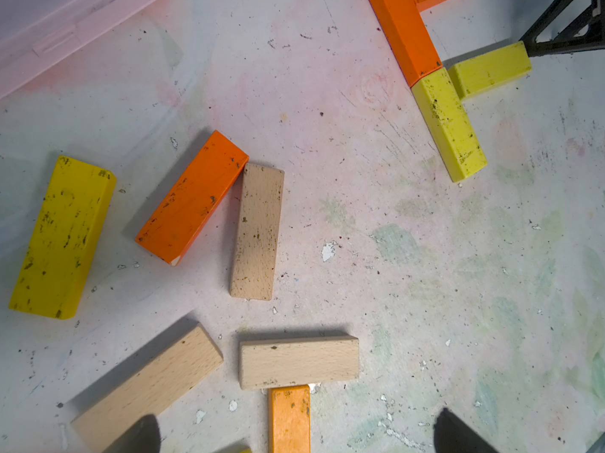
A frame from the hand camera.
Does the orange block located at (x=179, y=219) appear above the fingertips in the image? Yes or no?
Yes
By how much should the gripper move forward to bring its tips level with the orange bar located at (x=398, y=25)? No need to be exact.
23 cm
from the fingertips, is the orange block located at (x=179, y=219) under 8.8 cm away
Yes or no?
No
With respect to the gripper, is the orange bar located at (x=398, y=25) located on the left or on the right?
Right
